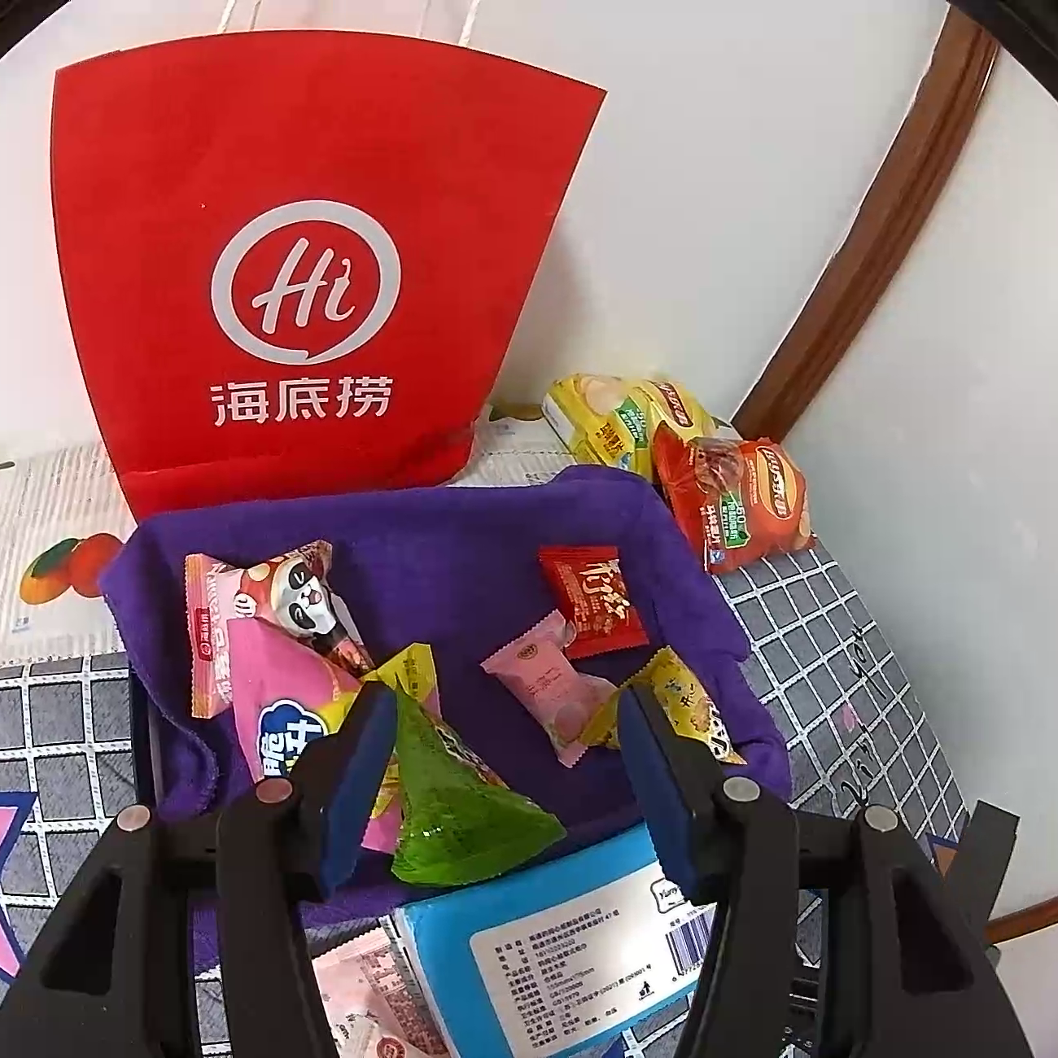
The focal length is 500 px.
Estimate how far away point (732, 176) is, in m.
0.307
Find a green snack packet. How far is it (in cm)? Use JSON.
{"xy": [467, 828], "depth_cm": 15.9}
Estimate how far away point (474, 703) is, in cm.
25.8
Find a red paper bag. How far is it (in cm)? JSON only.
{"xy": [304, 229], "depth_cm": 15.5}
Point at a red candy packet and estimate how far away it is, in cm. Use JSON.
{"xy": [585, 578], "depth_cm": 30.7}
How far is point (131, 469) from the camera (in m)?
0.217
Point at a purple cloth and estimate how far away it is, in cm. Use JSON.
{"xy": [440, 567], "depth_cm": 29.6}
